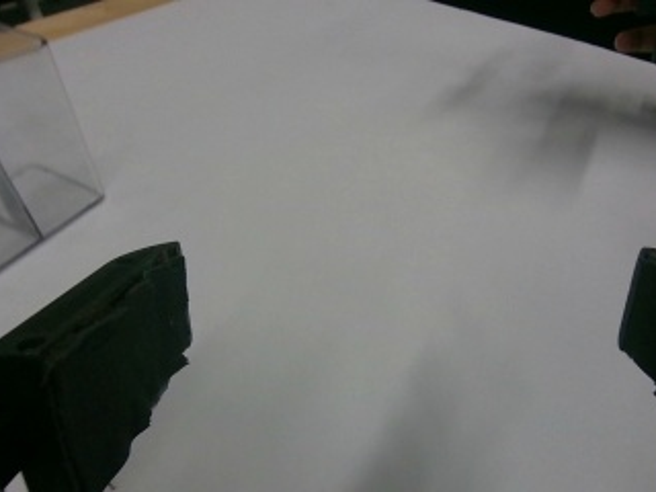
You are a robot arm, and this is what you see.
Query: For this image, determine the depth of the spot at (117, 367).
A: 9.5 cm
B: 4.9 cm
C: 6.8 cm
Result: C
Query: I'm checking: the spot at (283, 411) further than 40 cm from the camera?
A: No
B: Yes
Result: A
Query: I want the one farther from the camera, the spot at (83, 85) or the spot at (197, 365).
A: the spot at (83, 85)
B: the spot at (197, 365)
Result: A
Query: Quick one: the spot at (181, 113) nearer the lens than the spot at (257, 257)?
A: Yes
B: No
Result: B
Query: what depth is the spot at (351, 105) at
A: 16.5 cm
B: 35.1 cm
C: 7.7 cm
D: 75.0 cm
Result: B
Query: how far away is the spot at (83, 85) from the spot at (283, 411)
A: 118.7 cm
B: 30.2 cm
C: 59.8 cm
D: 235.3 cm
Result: B
